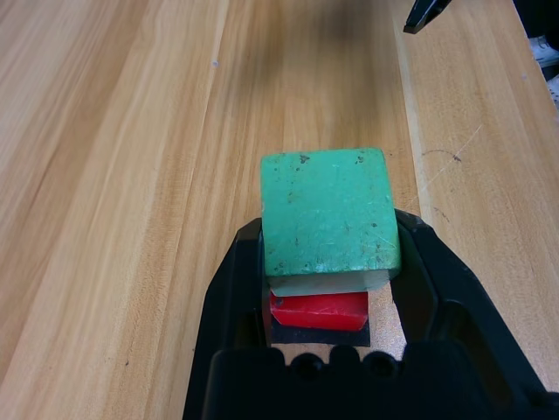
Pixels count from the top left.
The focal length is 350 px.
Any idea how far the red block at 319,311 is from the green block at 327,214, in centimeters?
5.1
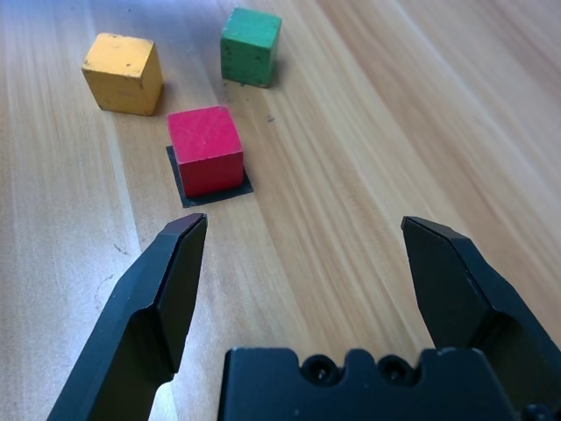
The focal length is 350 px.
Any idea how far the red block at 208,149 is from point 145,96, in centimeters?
7.9
